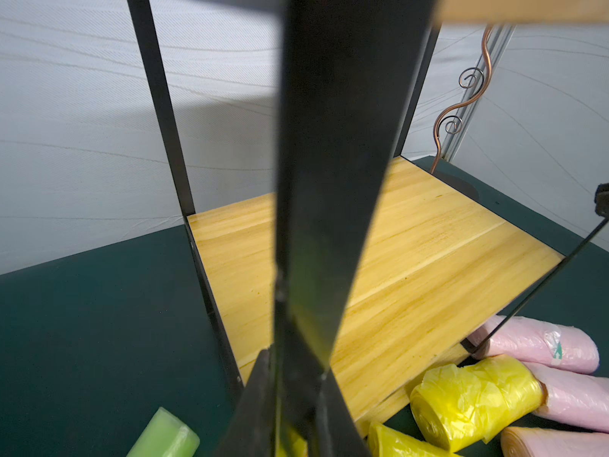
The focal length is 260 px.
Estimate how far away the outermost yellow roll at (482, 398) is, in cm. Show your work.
Real size ≈ 13.9 cm
Endpoints: (414, 418), (539, 383)
Size in pixels = √((539 - 414)² + (418 - 383)²) = 130 px
Distance = focal length × real size / size in pixels = 260 × 13.9 / 130 = 27.8 cm
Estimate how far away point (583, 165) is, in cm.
52.7
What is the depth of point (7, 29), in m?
0.279
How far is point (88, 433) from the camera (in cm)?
26.0
